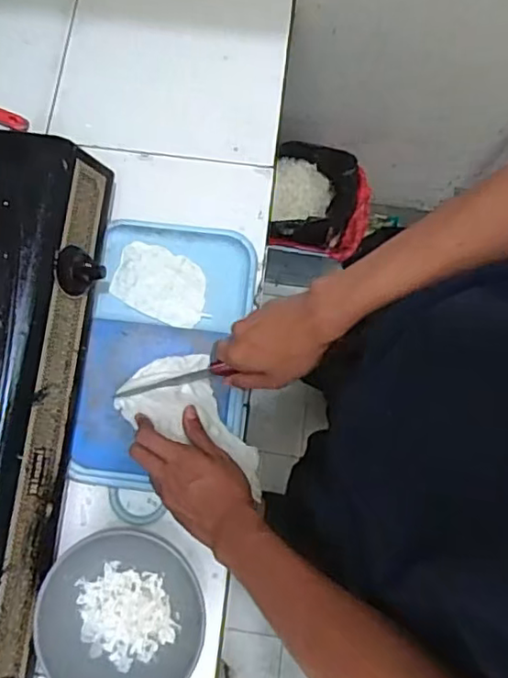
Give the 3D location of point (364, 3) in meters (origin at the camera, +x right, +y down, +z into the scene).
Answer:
(0.163, -0.498, 0.875)

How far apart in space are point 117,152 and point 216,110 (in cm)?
13.8

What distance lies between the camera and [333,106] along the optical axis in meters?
1.120

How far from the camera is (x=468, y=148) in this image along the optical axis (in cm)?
122.3

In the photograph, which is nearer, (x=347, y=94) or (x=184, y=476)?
(x=184, y=476)

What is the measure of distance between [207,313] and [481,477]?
1.343 feet

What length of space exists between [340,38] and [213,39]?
277 millimetres

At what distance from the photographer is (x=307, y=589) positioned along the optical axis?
463 mm

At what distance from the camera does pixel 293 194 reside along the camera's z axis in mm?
1199

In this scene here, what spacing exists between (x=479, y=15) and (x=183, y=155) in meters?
0.513

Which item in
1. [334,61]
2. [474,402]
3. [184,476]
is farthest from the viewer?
[334,61]

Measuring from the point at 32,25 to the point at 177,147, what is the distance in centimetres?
26.9

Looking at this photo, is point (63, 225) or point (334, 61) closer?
point (63, 225)

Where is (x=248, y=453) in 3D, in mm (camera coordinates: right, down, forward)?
(-8, 119, 656)

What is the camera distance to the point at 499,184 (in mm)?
455

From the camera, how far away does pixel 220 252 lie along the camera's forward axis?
2.361 ft

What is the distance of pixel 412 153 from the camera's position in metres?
1.257

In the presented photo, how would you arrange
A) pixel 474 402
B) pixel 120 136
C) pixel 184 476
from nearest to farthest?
pixel 474 402
pixel 184 476
pixel 120 136

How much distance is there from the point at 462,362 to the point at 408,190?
108.1cm

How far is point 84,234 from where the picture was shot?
64.9 cm

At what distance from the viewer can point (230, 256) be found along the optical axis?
0.721m

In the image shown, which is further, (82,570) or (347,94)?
(347,94)

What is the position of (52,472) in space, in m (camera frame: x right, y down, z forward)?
(-0.205, 0.134, 0.613)
